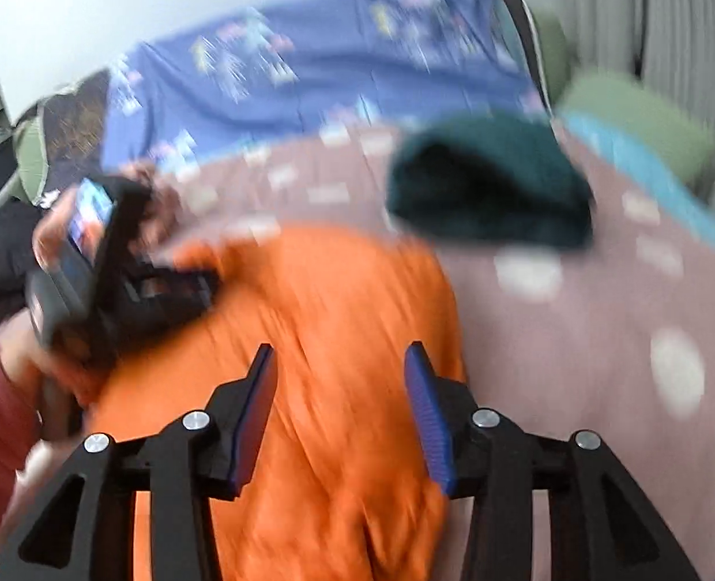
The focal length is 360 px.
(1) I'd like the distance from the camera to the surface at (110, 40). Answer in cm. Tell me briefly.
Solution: Close to 86.0 cm.
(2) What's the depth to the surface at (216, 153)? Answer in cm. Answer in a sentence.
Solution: The surface at (216, 153) sits about 92.8 cm away.
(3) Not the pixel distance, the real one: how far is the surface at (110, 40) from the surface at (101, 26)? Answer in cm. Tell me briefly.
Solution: Roughly 9.6 cm in a straight line.
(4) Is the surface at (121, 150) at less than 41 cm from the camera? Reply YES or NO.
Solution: NO
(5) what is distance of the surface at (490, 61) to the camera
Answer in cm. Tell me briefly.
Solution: About 84.3 cm from the camera.
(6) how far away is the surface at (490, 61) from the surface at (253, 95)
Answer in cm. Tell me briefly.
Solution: 74.3 cm
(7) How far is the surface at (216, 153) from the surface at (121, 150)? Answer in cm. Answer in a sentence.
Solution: The distance is about 39.2 cm.
